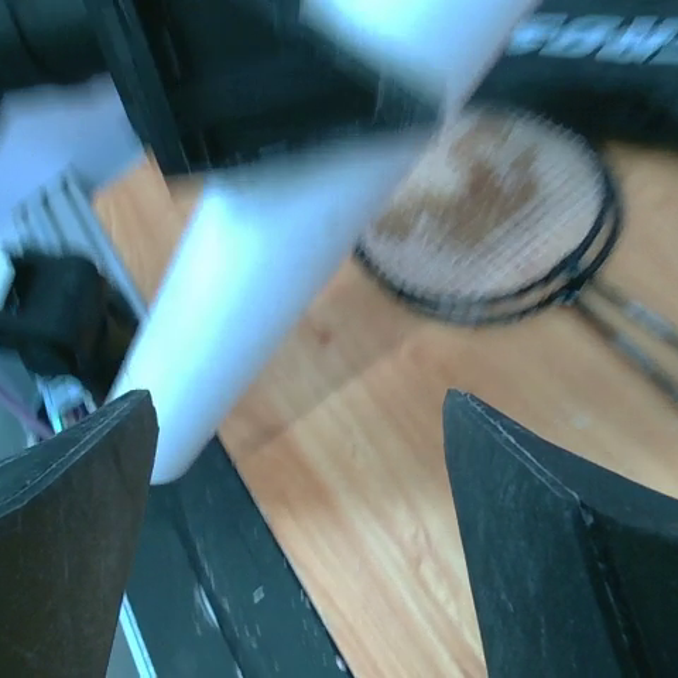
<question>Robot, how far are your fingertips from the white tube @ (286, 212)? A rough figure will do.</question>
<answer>10 cm</answer>
